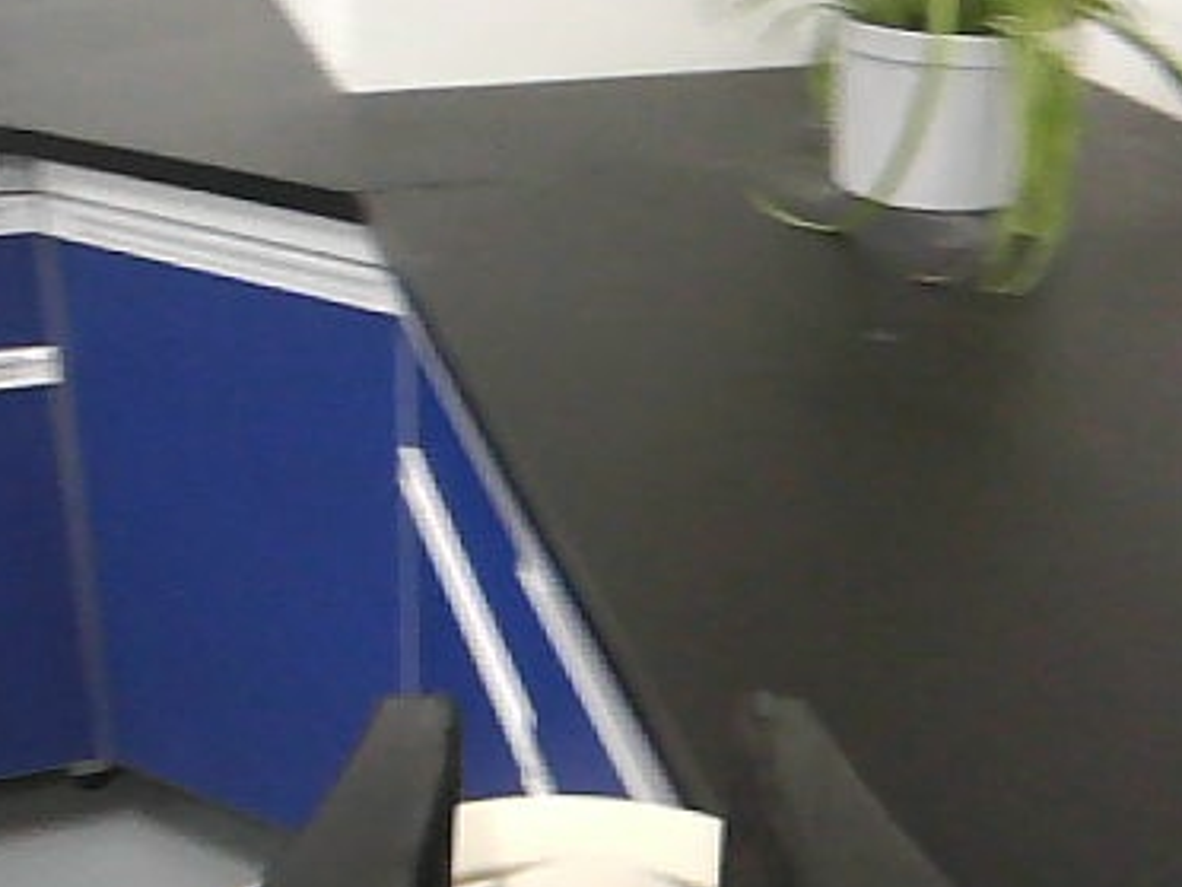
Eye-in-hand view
how wide would u say the white pot at [926, 128] is
Measure in mm.
131mm
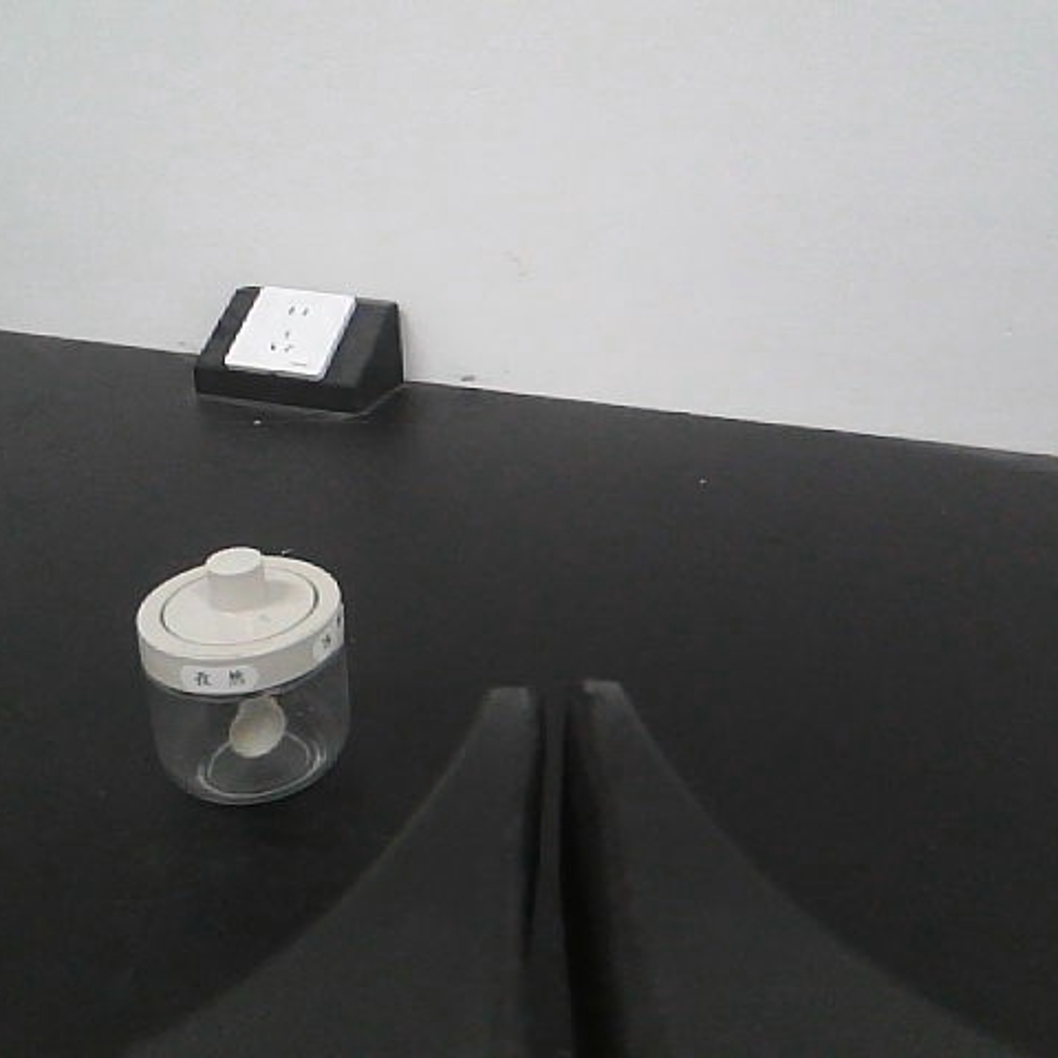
how wide would u say the lid at [247, 622] is
Measure in mm.
77mm
